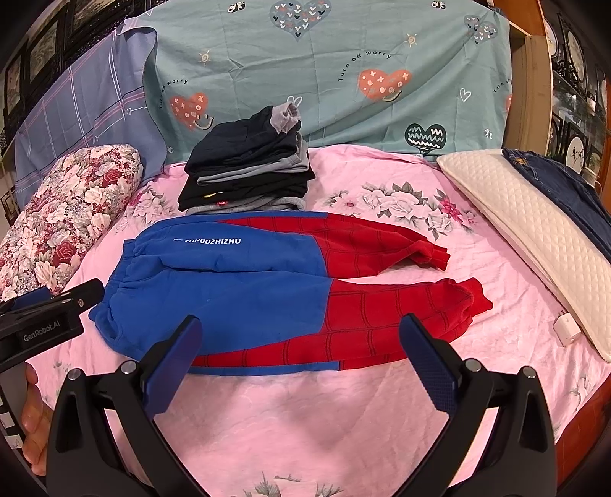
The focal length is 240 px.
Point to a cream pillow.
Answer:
(535, 237)

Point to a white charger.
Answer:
(565, 329)

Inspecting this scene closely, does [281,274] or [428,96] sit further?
[428,96]

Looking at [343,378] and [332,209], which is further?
[332,209]

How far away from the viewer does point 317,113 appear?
1.934ft

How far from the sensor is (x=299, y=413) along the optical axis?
0.20 metres

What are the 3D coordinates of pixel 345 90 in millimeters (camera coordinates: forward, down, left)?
(542, -446, -119)

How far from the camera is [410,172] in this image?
1.870ft

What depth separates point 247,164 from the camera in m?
0.41

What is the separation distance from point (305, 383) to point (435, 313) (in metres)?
0.18

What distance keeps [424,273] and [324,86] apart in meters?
0.55

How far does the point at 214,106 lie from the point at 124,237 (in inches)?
18.05

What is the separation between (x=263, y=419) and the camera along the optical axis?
0.625 feet

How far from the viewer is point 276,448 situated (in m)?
0.16

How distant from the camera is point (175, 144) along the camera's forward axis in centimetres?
69.7

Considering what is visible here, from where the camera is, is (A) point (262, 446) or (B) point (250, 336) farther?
(B) point (250, 336)

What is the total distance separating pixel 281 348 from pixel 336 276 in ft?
0.46

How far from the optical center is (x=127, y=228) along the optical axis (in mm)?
498

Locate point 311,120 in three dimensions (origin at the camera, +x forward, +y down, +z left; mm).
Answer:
(602, -368, -24)
